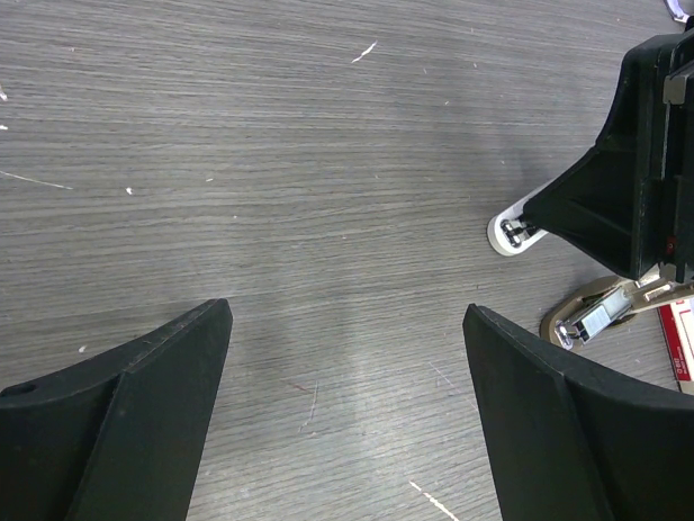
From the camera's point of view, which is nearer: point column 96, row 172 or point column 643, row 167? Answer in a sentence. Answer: Comparing point column 96, row 172 and point column 643, row 167, the smaller distance from the camera belongs to point column 643, row 167.
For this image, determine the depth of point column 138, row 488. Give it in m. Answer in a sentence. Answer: The camera sees point column 138, row 488 at a depth of 0.087 meters.
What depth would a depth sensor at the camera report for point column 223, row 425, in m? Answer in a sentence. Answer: Looking through the camera, point column 223, row 425 is about 0.200 meters away.
